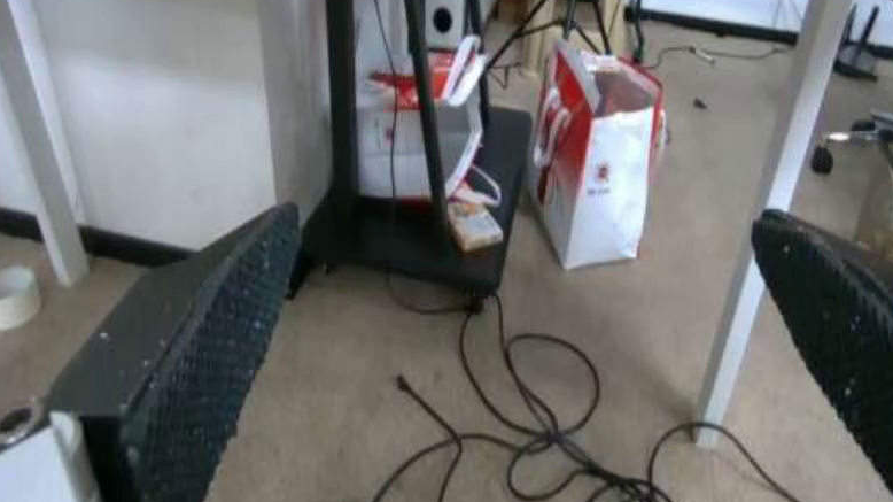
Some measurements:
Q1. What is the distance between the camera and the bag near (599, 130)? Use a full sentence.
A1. The estimated depth of the bag near (599, 130) from the camera is 1154 millimeters.

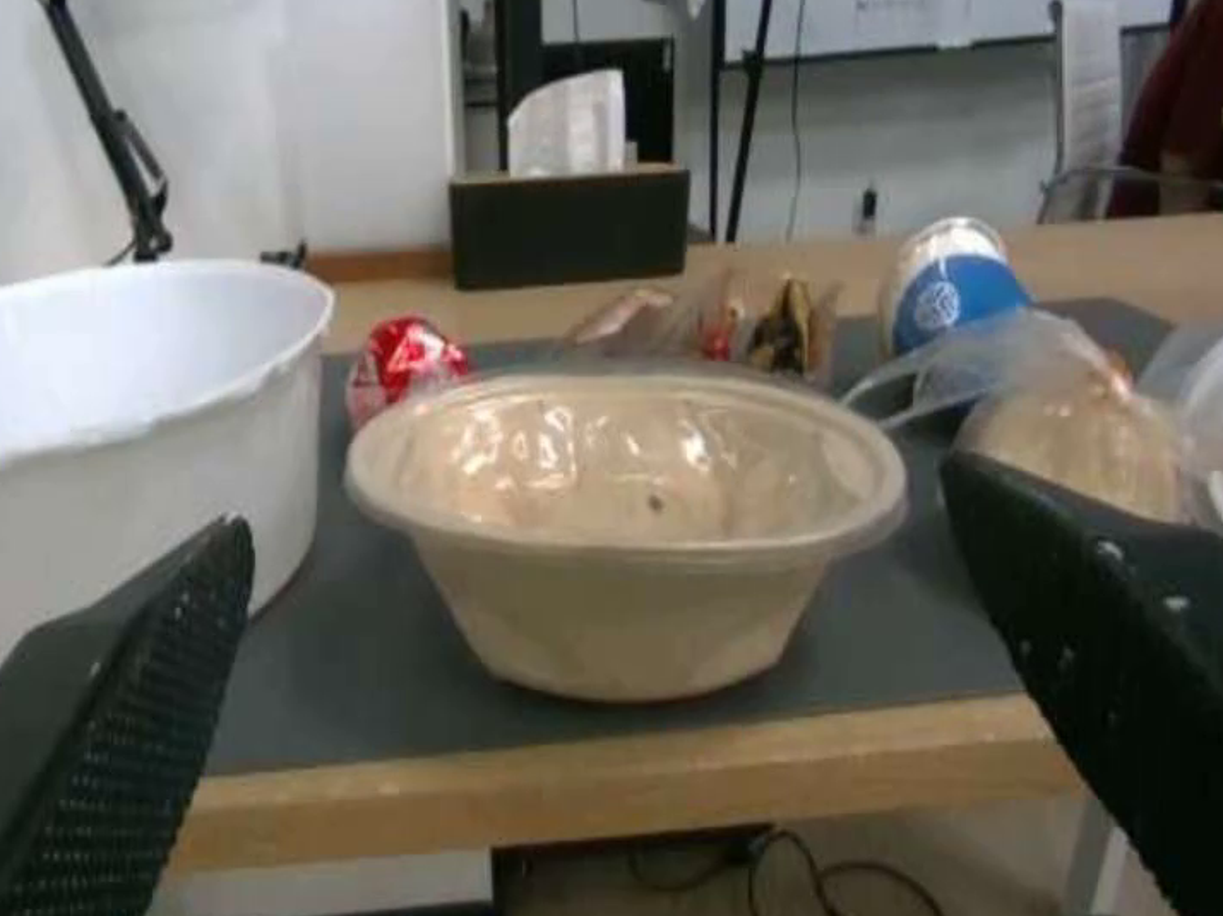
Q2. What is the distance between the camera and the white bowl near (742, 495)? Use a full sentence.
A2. The estimated depth of the white bowl near (742, 495) from the camera is 358 millimeters.

